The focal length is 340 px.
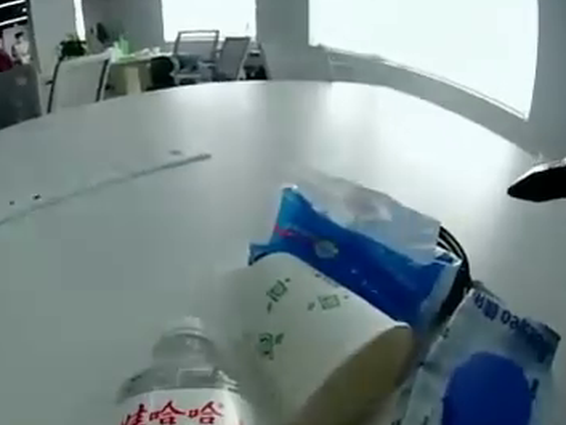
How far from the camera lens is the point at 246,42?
2525mm

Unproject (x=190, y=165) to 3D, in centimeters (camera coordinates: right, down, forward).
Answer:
(-11.5, -6.1, 41.9)

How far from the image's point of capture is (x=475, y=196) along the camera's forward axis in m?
0.47

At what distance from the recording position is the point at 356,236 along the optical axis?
21.5 cm

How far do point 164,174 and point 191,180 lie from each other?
4.1 cm

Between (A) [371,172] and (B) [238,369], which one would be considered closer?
(B) [238,369]

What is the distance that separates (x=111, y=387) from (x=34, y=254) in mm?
171

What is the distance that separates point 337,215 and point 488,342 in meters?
0.15

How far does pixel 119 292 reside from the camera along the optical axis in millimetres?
219

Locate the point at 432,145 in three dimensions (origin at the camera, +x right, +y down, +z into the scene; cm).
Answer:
(33.1, -15.8, 68.8)

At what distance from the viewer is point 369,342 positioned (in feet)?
0.43

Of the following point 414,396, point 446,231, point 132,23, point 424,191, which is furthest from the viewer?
point 132,23

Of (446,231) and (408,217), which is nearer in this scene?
(408,217)

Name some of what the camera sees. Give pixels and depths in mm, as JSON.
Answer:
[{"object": "long pale ruler", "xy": [103, 185], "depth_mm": 366}, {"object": "paper cup", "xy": [319, 348], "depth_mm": 134}, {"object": "blue tissue pack", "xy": [359, 246], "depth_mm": 212}]

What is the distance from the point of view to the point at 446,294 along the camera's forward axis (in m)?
0.20

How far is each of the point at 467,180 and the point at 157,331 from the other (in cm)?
54.3

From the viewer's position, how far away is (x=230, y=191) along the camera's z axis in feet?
1.20

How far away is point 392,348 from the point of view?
0.475ft
